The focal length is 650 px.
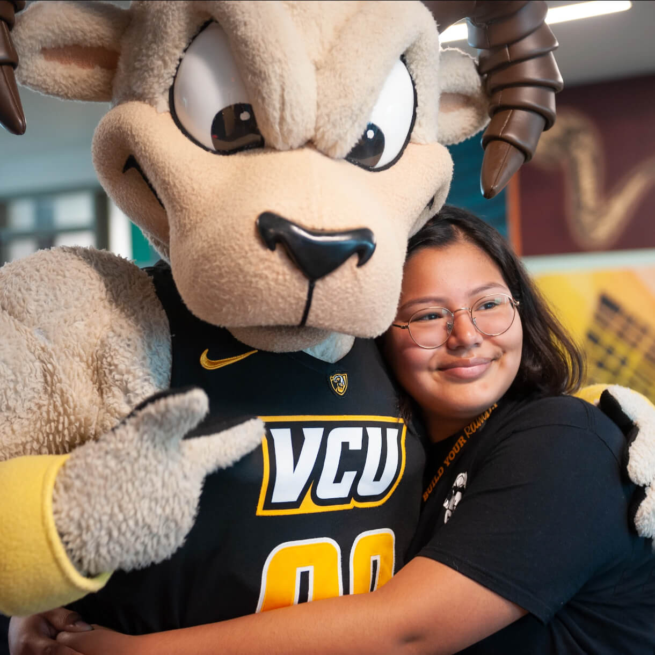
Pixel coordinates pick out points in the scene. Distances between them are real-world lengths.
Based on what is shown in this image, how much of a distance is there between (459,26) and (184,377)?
3.06m

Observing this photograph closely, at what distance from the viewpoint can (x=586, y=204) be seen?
403 cm

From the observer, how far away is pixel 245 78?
2.06 ft

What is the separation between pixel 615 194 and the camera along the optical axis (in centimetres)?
397

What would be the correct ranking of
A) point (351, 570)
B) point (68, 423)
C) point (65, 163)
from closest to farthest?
point (68, 423) < point (351, 570) < point (65, 163)

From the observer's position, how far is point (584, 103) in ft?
13.3

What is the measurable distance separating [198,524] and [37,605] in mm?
194

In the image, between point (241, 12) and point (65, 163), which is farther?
point (65, 163)

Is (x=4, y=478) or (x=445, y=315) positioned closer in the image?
(x=4, y=478)

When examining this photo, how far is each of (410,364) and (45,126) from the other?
447 centimetres

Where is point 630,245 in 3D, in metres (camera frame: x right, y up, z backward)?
(1.82, 0.49, -3.93)

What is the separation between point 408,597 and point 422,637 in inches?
2.0

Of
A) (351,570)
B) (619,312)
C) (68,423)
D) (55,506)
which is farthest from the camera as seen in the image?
(619,312)

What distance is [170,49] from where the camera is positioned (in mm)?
662

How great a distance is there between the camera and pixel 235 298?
608 millimetres

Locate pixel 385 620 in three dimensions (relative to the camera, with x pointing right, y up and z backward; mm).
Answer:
(67, -339, -756)

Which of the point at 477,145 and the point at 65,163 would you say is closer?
the point at 477,145

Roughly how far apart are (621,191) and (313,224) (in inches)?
153

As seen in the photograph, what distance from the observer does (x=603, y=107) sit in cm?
403

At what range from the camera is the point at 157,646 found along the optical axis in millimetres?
723

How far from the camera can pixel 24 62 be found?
0.70 m

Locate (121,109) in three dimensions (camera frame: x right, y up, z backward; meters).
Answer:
(-0.22, 0.23, -0.70)

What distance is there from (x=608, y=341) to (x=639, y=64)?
5.35 ft
